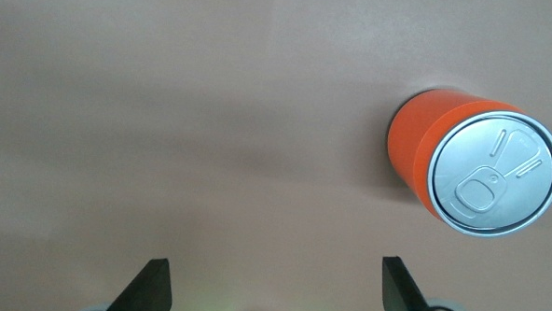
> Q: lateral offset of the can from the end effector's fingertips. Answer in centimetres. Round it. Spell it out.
Right: twenty-four centimetres.
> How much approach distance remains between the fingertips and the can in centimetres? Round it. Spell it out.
Twenty-eight centimetres.
